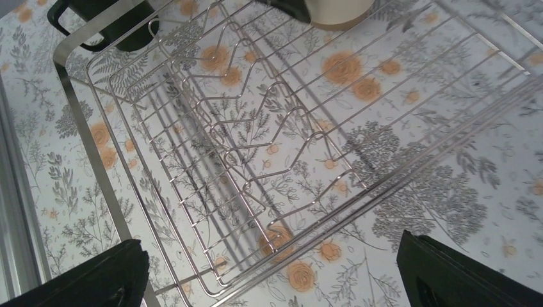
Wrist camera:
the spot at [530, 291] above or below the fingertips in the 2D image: Below
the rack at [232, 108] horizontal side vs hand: Left
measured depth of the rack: 0.350 m
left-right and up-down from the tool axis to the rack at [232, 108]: Left: 0.060 m; down: 0.024 m
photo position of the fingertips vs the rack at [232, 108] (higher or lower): Lower
